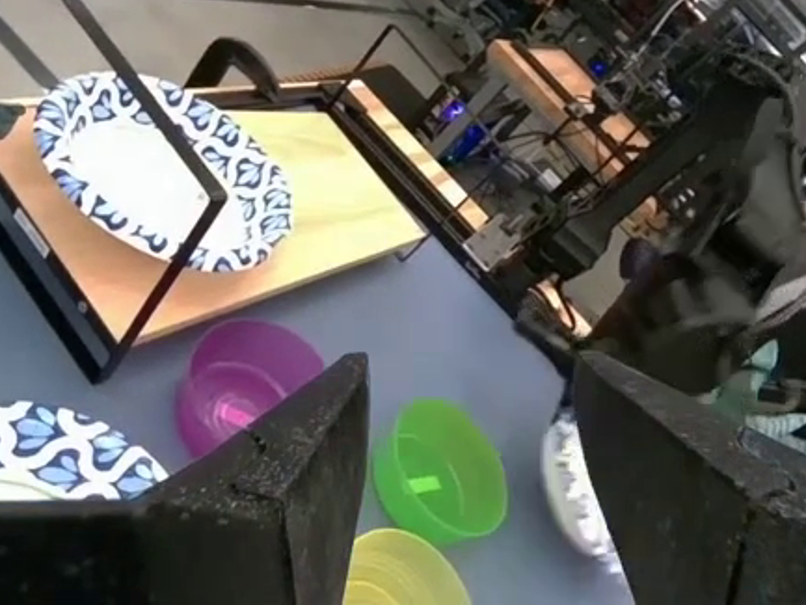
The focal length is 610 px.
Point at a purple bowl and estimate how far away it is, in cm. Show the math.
Location: (254, 362)
Endpoints: (177, 415), (291, 331)
Span in the image = √((291 - 177)² + (415 - 331)²) = 142 px
Actual span ≈ 10.0 cm
Distance = focal length × actual span / span in the image = 610 × 10.0 / 142 = 43.0 cm
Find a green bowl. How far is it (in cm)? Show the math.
Location: (436, 458)
Endpoints: (423, 401), (452, 542)
Span in the image = √((452 - 423)² + (542 - 401)²) = 144 px
Actual span ≈ 11.4 cm
Distance = focal length × actual span / span in the image = 610 × 11.4 / 144 = 48.3 cm
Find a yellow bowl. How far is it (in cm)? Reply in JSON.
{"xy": [399, 574], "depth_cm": 41.3}
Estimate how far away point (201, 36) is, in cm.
258.8
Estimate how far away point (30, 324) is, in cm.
38.2
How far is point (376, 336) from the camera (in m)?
0.604
